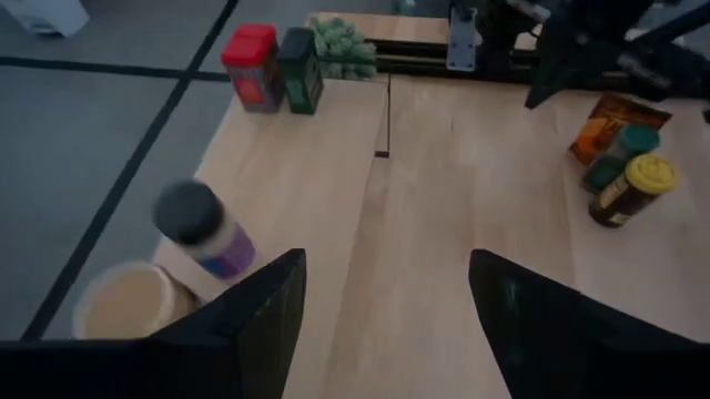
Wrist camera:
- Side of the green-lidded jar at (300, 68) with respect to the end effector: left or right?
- It's left for the green-lidded jar at (300, 68).
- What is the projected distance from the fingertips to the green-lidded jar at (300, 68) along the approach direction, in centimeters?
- 31.4 cm from the fingertips.
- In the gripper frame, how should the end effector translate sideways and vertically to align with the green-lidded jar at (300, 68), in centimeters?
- Go 7.3 cm to the left and 6.0 cm up.
